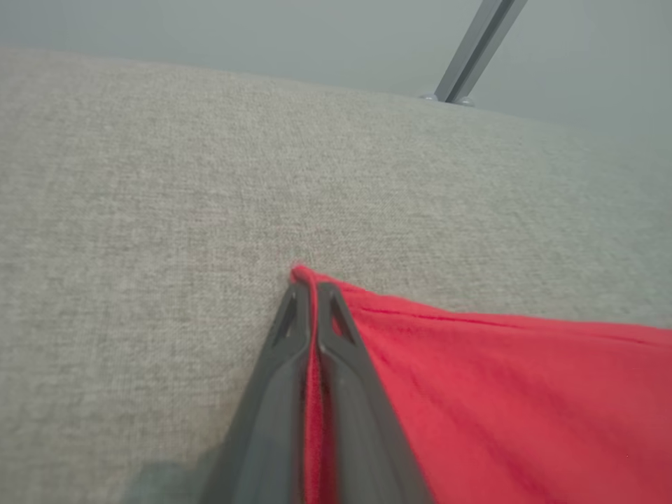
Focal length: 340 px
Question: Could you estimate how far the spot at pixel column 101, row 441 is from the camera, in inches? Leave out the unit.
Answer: 2.5

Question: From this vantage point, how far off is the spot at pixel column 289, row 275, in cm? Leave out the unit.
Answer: 10.3

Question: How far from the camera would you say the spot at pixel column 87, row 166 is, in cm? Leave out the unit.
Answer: 10.7

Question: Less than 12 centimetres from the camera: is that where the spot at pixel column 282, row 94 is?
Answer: nope

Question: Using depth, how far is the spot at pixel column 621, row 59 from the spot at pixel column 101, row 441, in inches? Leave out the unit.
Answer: 30.4

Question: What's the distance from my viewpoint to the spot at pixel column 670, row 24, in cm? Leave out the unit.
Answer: 50.7

